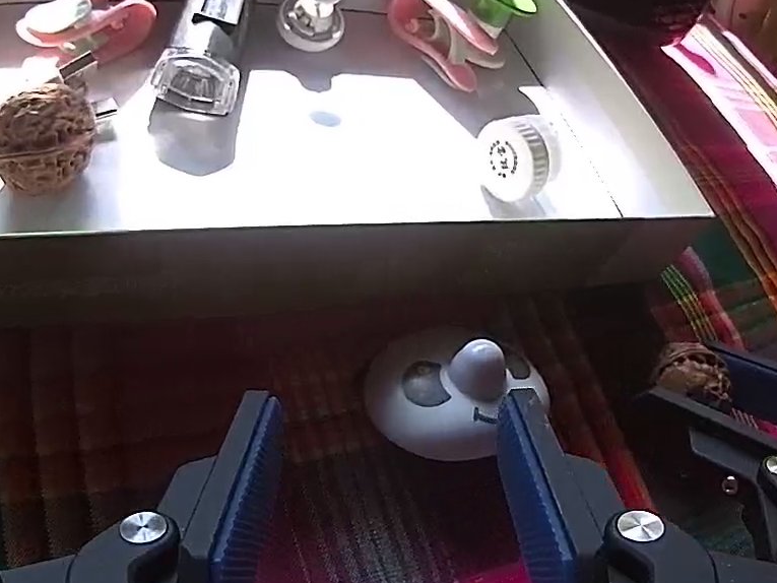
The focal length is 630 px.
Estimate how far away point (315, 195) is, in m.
0.184
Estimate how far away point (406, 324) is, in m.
0.166
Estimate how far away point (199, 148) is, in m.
0.181
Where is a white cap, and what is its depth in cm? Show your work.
Pixel: (516, 146)
Endpoints: (515, 117), (523, 200)
Span in the image = √((523 - 515)² + (200 - 117)²) = 83 px
True span ≈ 2.6 cm
Distance = focal length × true span / span in the image = 630 × 2.6 / 83 = 19.7 cm
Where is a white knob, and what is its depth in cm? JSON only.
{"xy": [476, 366], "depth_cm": 13.3}
